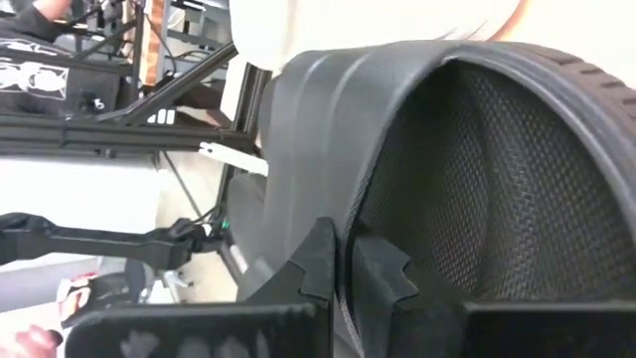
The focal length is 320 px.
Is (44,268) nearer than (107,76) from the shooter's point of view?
No

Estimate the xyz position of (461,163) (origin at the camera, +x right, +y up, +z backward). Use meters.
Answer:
(0.053, 0.005, -0.116)

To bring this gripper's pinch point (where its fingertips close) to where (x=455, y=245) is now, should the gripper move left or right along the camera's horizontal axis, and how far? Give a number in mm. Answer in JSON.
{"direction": "right", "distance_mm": 42}

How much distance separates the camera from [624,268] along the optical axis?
0.270ft

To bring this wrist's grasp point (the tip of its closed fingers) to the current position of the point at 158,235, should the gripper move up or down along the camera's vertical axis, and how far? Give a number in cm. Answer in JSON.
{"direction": "down", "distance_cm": 9.9}

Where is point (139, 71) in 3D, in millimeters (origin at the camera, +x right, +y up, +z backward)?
(-800, 481, -1459)

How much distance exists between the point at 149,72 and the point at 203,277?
7.698 ft

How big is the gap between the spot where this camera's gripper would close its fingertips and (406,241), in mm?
38

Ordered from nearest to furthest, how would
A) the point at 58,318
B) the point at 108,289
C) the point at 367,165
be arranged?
1. the point at 367,165
2. the point at 58,318
3. the point at 108,289

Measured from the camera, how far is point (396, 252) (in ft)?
0.259

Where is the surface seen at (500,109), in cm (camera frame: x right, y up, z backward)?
(5.8, 2.1, -10.0)

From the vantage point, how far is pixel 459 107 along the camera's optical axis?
0.110 metres

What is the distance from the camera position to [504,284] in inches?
4.24

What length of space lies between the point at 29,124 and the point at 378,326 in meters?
0.545

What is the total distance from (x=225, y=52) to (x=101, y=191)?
3.906m

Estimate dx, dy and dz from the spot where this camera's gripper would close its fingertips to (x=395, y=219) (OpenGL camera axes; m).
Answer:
(0.023, 0.001, -0.027)

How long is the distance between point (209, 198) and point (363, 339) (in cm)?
305.8

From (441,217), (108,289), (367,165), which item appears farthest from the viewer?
(108,289)

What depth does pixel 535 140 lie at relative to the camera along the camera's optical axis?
94 millimetres

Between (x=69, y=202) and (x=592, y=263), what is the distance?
440.2cm

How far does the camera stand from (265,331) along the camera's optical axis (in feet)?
0.112

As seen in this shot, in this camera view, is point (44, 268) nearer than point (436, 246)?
No

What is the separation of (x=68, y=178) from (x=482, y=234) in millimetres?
4282

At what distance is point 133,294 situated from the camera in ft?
11.487

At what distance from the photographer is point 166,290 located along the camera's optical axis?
369.0 centimetres

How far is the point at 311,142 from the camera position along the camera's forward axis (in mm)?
120

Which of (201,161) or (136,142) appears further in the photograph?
(201,161)
